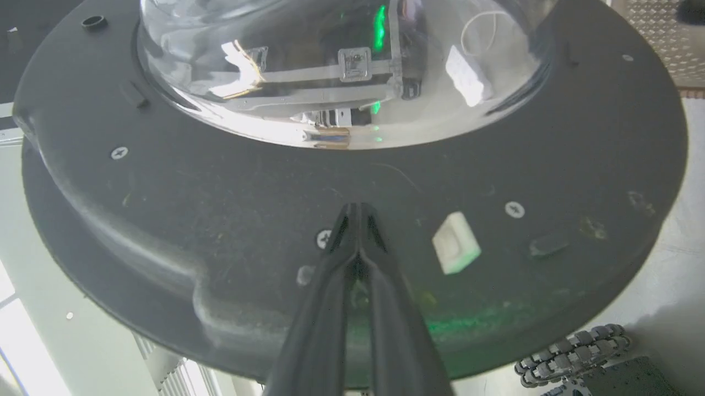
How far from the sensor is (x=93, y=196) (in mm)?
117

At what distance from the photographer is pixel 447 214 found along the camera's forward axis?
0.12m

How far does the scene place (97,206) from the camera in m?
0.12

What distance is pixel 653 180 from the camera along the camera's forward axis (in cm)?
12.9

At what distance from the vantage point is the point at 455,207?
12.0 centimetres

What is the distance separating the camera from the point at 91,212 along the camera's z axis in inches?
4.45

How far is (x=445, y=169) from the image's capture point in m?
0.13

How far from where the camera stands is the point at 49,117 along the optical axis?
0.14 metres
